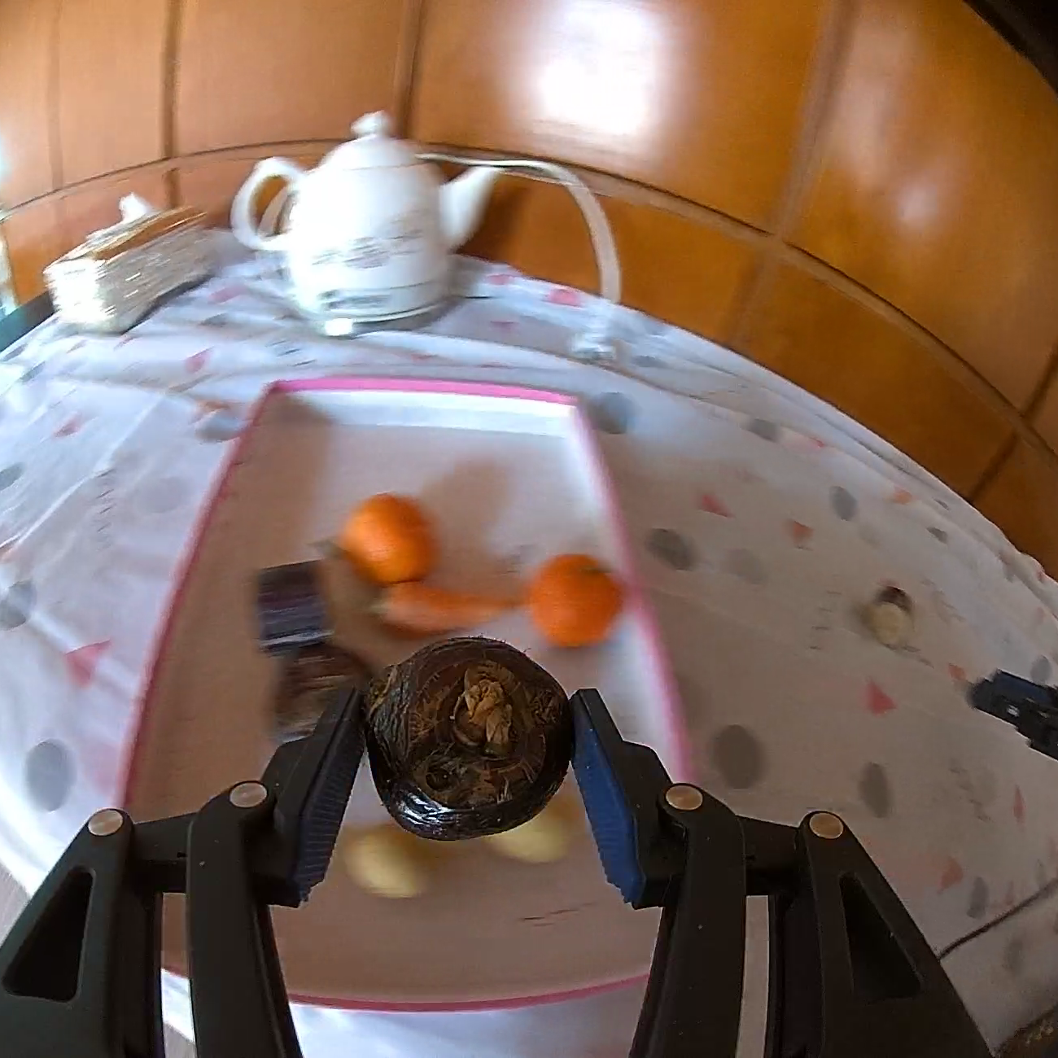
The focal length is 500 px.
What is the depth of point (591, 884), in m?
0.149
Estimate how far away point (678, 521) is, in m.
0.281
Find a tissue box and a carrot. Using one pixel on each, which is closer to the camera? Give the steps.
Tissue box: at (122, 269), depth ≈ 35.0 cm
Carrot: at (411, 608), depth ≈ 19.5 cm
Depths: 19.5 < 35.0
Closer: carrot
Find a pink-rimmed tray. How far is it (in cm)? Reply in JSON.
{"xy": [506, 468], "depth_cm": 28.3}
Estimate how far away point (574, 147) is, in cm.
33.9
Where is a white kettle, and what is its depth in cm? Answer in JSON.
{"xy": [375, 225], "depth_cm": 32.0}
